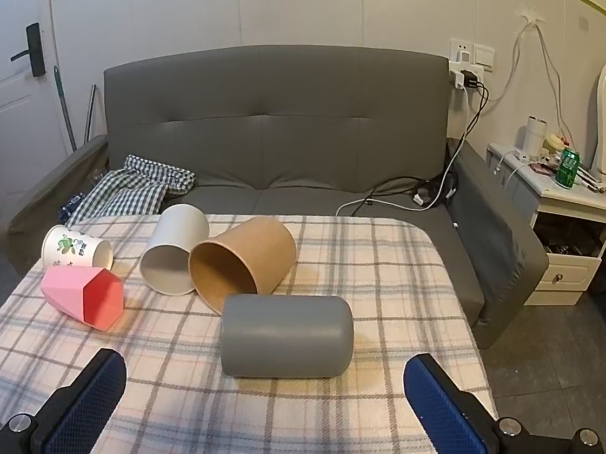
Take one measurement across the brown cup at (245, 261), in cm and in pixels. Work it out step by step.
Real span: about 11.6 cm
Edges: (194, 286), (293, 240)
Span in the image = sqrt((293 - 194)^2 + (286 - 240)^2) = 109 px
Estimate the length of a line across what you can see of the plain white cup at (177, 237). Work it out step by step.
Real span: about 11.1 cm
Edges: (161, 292), (187, 204)
Span in the image = sqrt((187 - 161)^2 + (292 - 204)^2) = 92 px
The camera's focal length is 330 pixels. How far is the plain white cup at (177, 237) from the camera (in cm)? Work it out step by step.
Distance = focal length * real span / span in the image = 330 * 11.1 / 92 = 39.8 cm
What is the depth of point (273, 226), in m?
0.347
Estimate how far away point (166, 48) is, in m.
0.959
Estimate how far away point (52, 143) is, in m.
1.249
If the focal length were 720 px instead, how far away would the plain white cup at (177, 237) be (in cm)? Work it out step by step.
Distance = focal length * real span / span in the image = 720 * 11.1 / 92 = 86.9 cm
